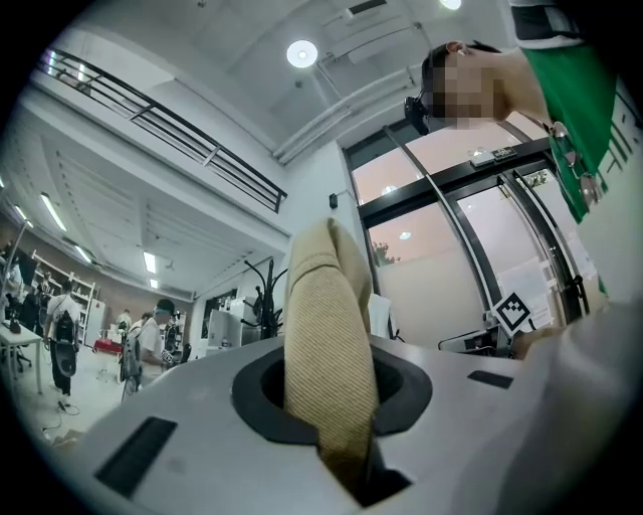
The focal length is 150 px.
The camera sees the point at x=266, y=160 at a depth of 2.8 m.
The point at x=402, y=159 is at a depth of 1.9 m.
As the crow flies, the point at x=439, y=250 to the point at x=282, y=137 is 3.7 m.
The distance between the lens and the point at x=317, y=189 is 2.2 m.
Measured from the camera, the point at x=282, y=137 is 2.8 m away.
